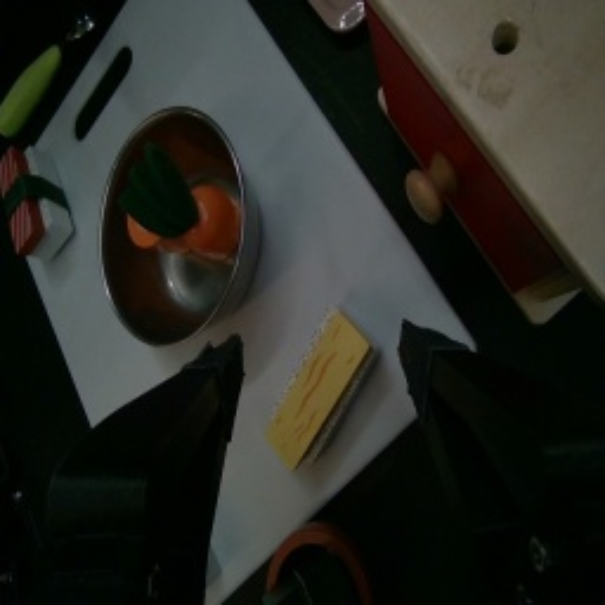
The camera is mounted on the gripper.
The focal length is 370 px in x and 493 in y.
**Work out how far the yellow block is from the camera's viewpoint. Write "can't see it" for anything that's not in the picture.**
Approx. 8.6 inches.

